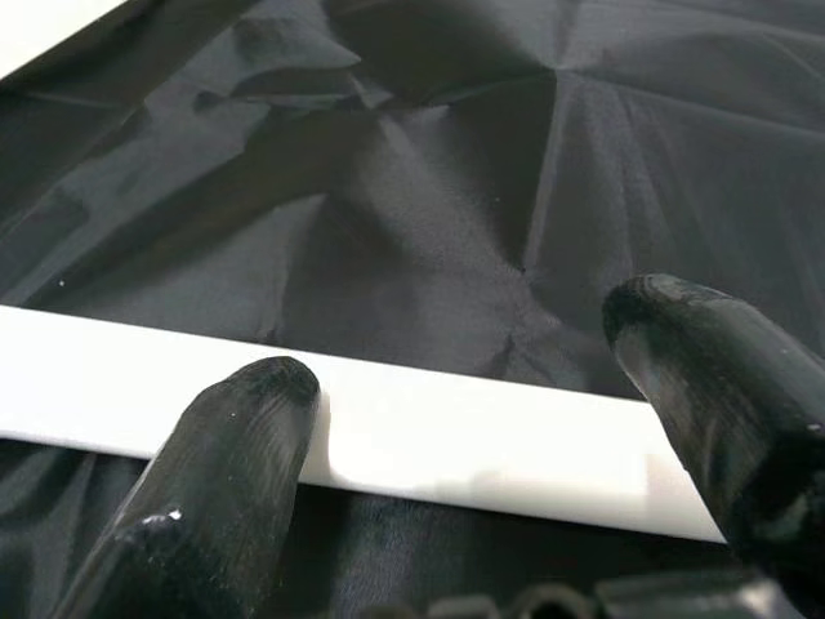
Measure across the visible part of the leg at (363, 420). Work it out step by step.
Actual size ≈ 2.7 cm
Edge pixels: (353, 489), (372, 363)
Size in pixels = √((372 - 353)² + (489 - 363)²) = 127 px
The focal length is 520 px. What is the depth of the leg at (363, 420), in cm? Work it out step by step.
Distance from the camera = focal length · actual size / size in pixels = 520 · 2.7 / 127 = 11.1 cm
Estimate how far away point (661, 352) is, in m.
0.081
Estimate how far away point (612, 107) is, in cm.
20.1
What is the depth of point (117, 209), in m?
0.162
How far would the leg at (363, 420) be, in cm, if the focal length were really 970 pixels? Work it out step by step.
Distance from the camera = focal length · actual size / size in pixels = 970 · 2.7 / 127 = 20.6 cm
